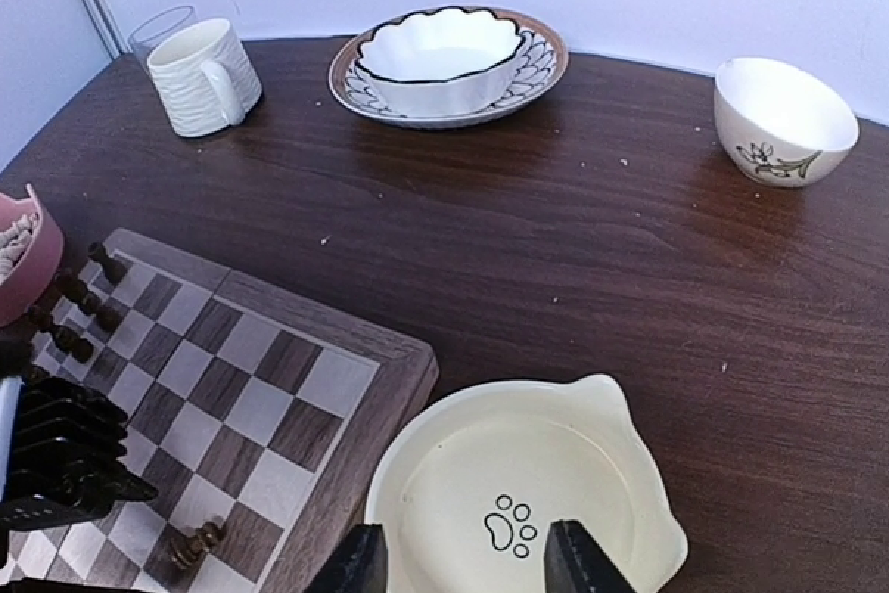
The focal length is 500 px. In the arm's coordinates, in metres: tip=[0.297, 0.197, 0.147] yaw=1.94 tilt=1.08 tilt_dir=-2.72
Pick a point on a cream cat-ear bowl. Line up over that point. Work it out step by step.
Cream cat-ear bowl: pixel (504, 459)
Going straight down, the gripper lands at: (497, 581)
Offset right in the image ≈ 0.007 m
Offset up in the image ≈ 0.059 m
Image right, in the arm's axes = (cos(yaw), sin(yaw)) = (cos(1.94), sin(1.94)) = (-0.361, 0.933)
Image up, in the arm's axes = (-sin(yaw), cos(yaw)) = (-0.933, -0.361)
Move = offset right * image right + offset up * image up = 0.007 * (-0.361, 0.933) + 0.059 * (-0.933, -0.361) = (-0.058, -0.015) m
Goal = tip + move = (0.297, 0.197) + (-0.058, -0.015) = (0.239, 0.182) m
Length of the move = sqrt((-0.058)^2 + (-0.015)^2) = 0.060 m
Lined up to begin with (within 0.02 m)? 0.060 >= 0.02, so no
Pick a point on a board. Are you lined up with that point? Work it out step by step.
Board: pixel (266, 400)
Going straight down, the gripper lands at: (497, 581)
Offset right in the image ≈ -0.113 m
Offset up in the image ≈ 0.085 m
Image right, in the arm's axes = (cos(yaw), sin(yaw)) = (cos(1.94), sin(1.94)) = (-0.361, 0.933)
Image up, in the arm's axes = (-sin(yaw), cos(yaw)) = (-0.933, -0.361)
Move = offset right * image right + offset up * image up = -0.113 * (-0.361, 0.933) + 0.085 * (-0.933, -0.361) = (-0.039, -0.136) m
Goal = tip + move = (0.297, 0.197) + (-0.039, -0.136) = (0.258, 0.061) m
Length of the move = sqrt((-0.039)^2 + (-0.136)^2) = 0.141 m
Lined up (within 0.02 m)? 0.141 >= 0.02, so no
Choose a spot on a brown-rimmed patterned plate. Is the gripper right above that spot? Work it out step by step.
Brown-rimmed patterned plate: pixel (544, 61)
Going straight down, the gripper lands at: (497, 581)
Offset right in the image ≈ 0.062 m
Offset up in the image ≈ 0.361 m
Image right, in the arm's axes = (cos(yaw), sin(yaw)) = (cos(1.94), sin(1.94)) = (-0.361, 0.933)
Image up, in the arm's axes = (-sin(yaw), cos(yaw)) = (-0.933, -0.361)
Move = offset right * image right + offset up * image up = 0.062 * (-0.361, 0.933) + 0.361 * (-0.933, -0.361) = (-0.359, -0.072) m
Goal = tip + move = (0.297, 0.197) + (-0.359, -0.072) = (-0.062, 0.125) m
Length of the move = sqrt((-0.359)^2 + (-0.072)^2) = 0.366 m
Lined up (within 0.02 m)? 0.366 >= 0.02, so no
